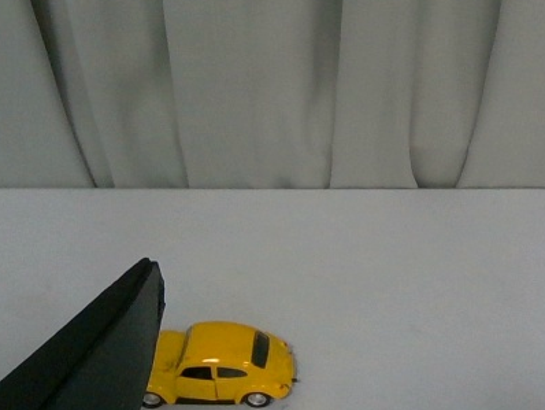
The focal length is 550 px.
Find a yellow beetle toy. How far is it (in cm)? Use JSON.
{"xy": [219, 364], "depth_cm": 33.9}
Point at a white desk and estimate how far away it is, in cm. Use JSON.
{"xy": [492, 258], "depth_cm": 49.2}
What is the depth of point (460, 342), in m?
0.415
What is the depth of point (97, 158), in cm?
56.6
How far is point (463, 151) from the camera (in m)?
0.553
